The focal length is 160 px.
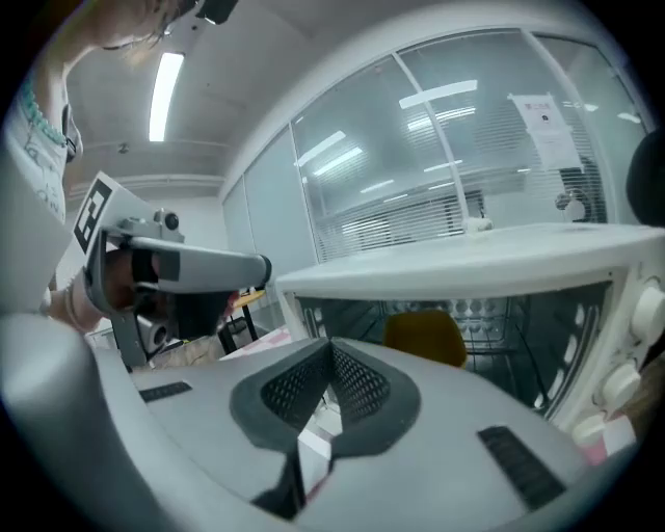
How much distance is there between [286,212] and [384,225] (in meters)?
0.971

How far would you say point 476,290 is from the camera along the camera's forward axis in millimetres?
78

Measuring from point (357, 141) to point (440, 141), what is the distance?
0.521 metres

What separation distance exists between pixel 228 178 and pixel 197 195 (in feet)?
2.546

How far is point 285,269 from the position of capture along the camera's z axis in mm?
1639

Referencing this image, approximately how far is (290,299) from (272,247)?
1.642m

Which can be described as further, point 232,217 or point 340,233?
point 232,217

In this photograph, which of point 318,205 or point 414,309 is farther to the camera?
point 318,205

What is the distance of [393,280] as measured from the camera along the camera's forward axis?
0.112 metres

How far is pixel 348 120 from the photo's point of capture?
88.6 cm

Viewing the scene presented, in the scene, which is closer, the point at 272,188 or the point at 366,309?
the point at 366,309

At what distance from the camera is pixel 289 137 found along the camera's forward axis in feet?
4.079

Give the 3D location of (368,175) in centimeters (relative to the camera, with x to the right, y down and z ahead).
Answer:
(22.8, -56.6, 92.0)

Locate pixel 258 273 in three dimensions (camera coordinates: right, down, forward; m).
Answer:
(-0.052, 0.008, 0.103)

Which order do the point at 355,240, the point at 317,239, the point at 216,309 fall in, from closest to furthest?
the point at 216,309, the point at 355,240, the point at 317,239

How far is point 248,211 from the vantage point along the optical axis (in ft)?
6.252

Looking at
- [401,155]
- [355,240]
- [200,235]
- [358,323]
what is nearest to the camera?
[358,323]

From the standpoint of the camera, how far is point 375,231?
0.984 metres

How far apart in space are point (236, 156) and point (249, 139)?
0.479 meters

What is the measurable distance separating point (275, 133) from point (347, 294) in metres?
1.917

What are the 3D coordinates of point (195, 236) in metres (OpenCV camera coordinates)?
(-2.432, -0.466, 2.230)

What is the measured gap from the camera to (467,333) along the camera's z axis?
26.4 centimetres

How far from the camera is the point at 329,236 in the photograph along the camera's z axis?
120.4 centimetres
